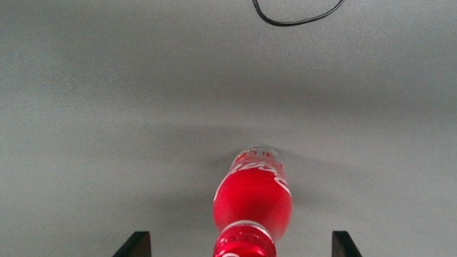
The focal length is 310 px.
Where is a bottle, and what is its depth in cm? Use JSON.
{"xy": [252, 199], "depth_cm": 17.9}
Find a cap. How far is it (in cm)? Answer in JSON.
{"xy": [245, 253], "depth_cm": 12.4}
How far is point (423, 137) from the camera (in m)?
0.30
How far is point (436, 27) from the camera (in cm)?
28.7
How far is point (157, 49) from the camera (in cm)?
29.6
